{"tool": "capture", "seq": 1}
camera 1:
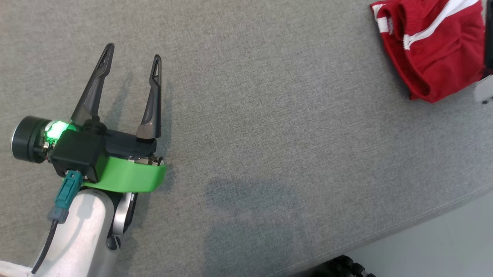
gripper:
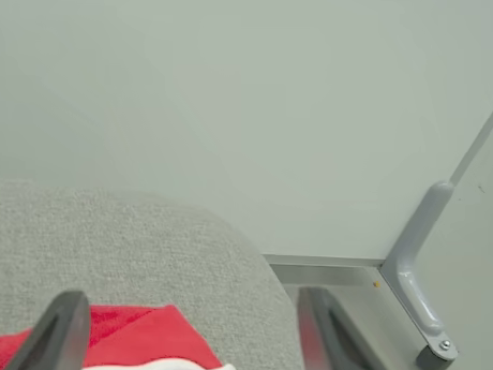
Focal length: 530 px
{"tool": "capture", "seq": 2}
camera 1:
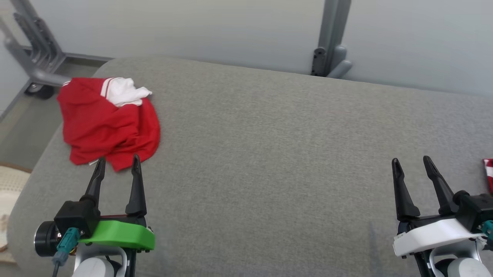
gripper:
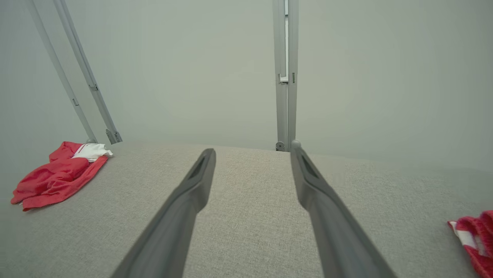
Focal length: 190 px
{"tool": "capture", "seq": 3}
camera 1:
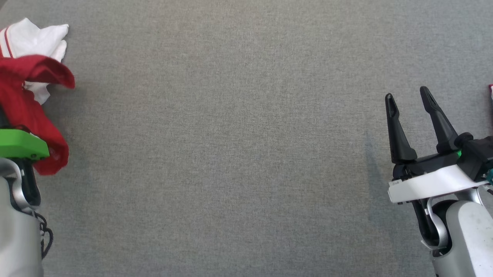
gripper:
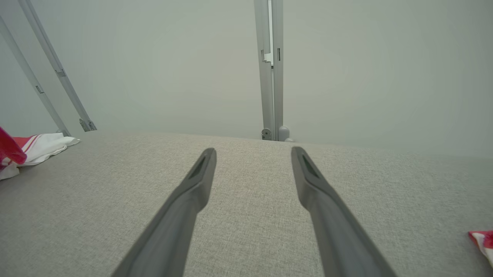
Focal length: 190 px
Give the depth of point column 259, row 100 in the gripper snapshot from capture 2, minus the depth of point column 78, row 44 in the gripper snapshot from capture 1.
6.2 inches
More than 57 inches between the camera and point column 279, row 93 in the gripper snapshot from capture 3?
nope
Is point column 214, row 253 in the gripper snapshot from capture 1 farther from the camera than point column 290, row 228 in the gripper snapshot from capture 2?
yep
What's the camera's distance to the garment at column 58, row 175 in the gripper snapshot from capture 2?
15.4 inches
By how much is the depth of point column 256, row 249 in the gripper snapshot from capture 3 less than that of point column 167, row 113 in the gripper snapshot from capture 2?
28.5 inches
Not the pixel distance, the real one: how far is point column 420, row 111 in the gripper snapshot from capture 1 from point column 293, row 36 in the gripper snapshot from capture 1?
8.8 inches
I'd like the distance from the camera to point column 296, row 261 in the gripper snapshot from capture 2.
8.8 inches
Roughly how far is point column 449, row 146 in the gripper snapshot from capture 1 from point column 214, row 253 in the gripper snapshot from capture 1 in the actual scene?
22.3 inches
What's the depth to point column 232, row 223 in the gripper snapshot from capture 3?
8.5 inches
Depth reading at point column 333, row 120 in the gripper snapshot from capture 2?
26.4 inches
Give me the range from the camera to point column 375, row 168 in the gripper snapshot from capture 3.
10.9 inches
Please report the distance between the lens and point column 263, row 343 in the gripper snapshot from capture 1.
10.8 inches
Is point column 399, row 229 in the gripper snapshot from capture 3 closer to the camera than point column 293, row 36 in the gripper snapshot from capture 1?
yep
